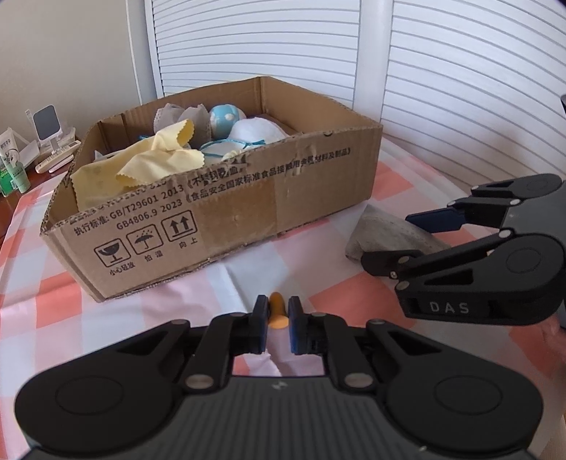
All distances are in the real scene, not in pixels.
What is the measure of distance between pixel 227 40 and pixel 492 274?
681 millimetres

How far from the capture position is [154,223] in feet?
0.497

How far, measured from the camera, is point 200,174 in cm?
14.9

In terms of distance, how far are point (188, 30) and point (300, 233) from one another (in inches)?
28.22

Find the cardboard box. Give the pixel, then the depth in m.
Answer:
(246, 212), 0.182 m

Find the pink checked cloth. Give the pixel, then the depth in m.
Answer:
(137, 313), 0.166 m

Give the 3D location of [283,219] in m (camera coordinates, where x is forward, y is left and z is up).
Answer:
(0.203, 0.000, 0.008)

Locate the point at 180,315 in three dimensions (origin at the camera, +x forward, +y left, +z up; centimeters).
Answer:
(16.8, 6.9, -5.8)

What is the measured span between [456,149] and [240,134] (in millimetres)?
318

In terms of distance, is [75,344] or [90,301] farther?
[90,301]

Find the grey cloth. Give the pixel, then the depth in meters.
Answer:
(380, 226), 0.202 meters

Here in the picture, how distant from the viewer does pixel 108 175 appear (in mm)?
203

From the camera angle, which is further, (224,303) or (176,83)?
(176,83)

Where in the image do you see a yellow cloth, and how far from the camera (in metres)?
(155, 157), 0.221 metres

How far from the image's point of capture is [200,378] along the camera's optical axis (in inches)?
2.25

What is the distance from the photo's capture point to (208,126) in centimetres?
28.7

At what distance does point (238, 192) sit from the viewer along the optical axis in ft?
0.550

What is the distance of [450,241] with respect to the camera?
0.208 m

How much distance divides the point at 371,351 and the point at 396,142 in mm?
405

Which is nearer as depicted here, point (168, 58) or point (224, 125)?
point (224, 125)

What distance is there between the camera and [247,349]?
0.098 m
